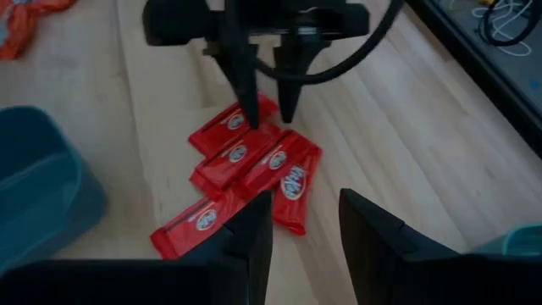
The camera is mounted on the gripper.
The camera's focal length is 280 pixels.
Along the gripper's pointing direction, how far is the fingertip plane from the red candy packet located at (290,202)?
It's 10.9cm.
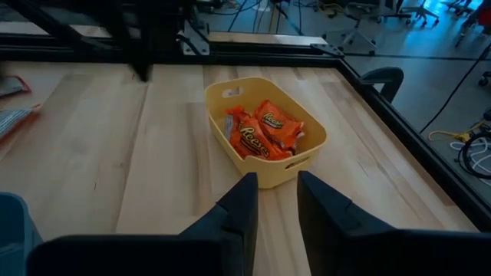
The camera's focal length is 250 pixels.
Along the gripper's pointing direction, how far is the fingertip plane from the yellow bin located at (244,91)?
It's 26.2cm.
